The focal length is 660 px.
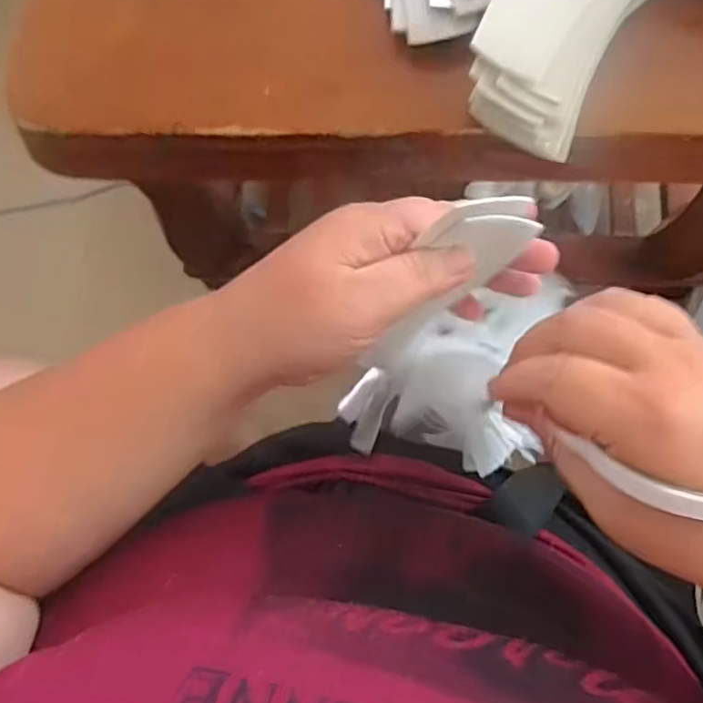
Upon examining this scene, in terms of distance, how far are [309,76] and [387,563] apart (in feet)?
1.009

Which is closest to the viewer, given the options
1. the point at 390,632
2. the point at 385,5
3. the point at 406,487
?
the point at 390,632

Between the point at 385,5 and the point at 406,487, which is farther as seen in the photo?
the point at 385,5

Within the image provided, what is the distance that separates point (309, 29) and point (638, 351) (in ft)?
1.072

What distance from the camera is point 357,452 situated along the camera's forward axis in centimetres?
39.7

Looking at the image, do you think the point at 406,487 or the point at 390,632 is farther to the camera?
the point at 406,487

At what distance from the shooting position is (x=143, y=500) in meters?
0.316

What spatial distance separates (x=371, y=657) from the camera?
226 millimetres

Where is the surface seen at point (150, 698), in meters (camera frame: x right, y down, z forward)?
(-0.056, 0.098, 0.200)

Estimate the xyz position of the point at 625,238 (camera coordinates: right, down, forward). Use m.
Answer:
(0.321, -0.134, 0.736)

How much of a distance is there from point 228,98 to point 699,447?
354 millimetres

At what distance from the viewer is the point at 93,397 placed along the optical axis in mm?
289

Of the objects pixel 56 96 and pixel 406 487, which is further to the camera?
pixel 56 96

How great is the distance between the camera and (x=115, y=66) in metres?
0.435

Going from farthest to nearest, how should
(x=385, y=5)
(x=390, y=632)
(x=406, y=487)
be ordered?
1. (x=385, y=5)
2. (x=406, y=487)
3. (x=390, y=632)

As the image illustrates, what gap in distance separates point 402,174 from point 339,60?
3.34 inches

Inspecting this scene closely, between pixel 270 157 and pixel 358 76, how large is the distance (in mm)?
79

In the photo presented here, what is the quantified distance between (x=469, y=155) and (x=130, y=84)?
0.226 meters

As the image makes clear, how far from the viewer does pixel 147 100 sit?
43.1 centimetres

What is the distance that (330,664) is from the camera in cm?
21.9

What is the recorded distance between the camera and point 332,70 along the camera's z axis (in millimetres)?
423

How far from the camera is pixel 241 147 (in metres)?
0.439

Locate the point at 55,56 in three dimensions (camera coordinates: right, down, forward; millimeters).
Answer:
(-191, -194, 435)
